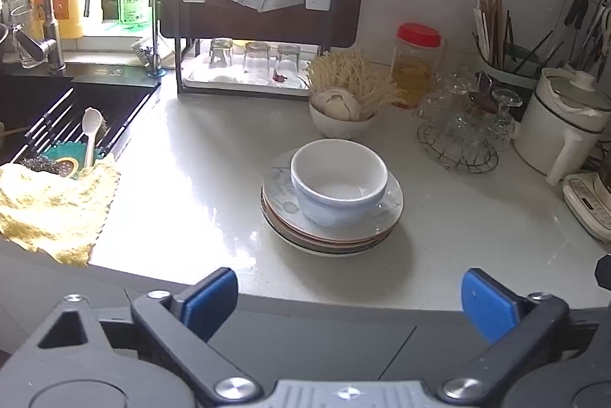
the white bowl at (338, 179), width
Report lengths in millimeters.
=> Just about 119 millimeters.
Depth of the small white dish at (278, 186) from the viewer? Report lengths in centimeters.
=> 51 centimeters.
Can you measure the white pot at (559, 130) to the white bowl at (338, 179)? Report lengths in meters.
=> The distance is about 0.45 meters.
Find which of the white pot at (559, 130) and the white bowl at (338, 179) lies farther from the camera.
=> The more distant is the white pot.
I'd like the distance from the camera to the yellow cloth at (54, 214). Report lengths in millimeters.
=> It's roughly 426 millimeters from the lens.
